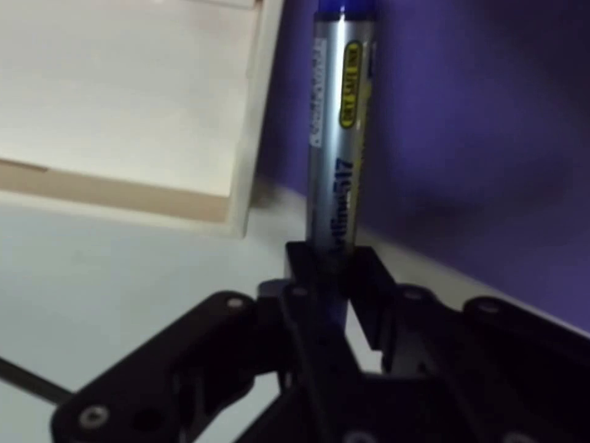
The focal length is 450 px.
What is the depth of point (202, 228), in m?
0.18
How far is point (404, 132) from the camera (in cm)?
18.5
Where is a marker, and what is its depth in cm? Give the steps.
Location: (345, 148)
Endpoints: (309, 133), (363, 136)
Apparent span = sqrt((363 - 309)**2 + (136 - 133)**2) = 54 px
Real span ~ 1.7 cm
Depth = focal length * real span / apparent span = 450 * 1.7 / 54 = 14.2 cm
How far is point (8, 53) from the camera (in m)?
0.17
